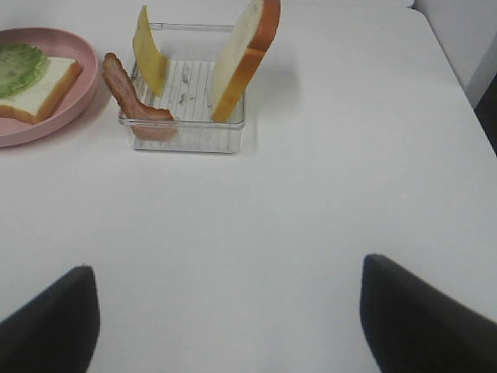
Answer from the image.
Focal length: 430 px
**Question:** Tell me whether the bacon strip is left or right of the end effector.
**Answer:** left

